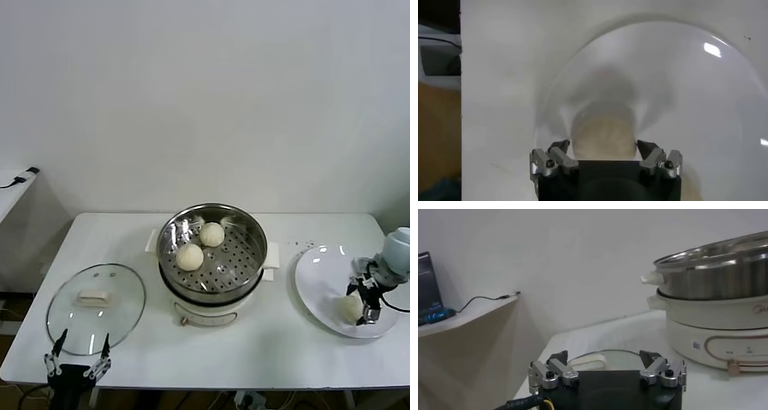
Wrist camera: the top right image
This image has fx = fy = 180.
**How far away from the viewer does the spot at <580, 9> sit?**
24.7 cm

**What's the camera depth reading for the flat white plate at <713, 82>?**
24.5 cm

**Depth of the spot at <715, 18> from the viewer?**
25.4 cm

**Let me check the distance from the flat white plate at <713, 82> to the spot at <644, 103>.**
10.0 cm

